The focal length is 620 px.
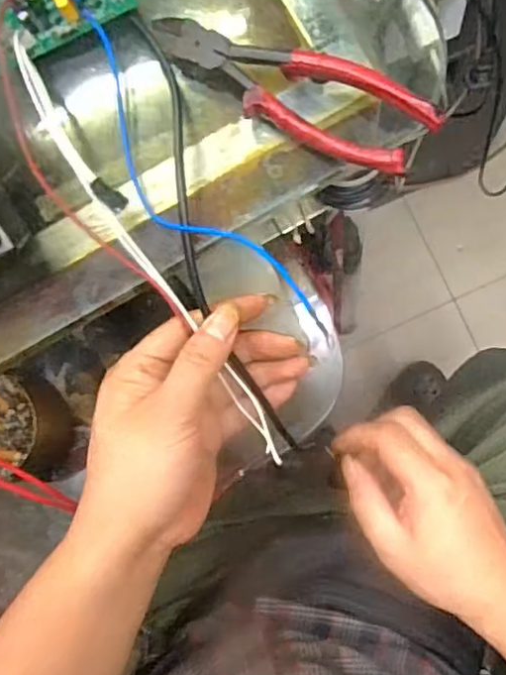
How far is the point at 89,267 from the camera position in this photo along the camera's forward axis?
35.5 cm

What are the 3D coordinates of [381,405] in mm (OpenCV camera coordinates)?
(227, 122, 1061)

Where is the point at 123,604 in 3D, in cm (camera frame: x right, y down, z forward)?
(-6.9, 14.4, 32.9)

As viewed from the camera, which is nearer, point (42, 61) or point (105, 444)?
point (105, 444)

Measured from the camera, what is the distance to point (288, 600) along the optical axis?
42.6 cm

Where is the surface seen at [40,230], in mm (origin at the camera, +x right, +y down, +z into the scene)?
(-114, -56, 359)

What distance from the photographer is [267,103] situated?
1.097 ft

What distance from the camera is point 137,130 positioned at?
1.226ft

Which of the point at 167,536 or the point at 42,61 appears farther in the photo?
the point at 42,61

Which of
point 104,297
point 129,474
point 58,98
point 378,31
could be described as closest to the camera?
point 129,474

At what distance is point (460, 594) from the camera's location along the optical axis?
0.350 metres

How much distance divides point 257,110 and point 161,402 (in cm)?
15.8

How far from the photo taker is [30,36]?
0.363 m

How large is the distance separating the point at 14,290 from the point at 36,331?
2.8cm

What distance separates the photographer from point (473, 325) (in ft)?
3.665

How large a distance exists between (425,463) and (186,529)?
0.148 m

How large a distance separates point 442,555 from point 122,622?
0.188 m

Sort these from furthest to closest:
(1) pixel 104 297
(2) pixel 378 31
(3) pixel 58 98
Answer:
1. (2) pixel 378 31
2. (3) pixel 58 98
3. (1) pixel 104 297

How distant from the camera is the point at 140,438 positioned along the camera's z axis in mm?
319

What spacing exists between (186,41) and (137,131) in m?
0.055

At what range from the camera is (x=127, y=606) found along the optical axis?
0.332 m

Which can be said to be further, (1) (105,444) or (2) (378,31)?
(2) (378,31)

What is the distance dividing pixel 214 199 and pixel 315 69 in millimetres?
83
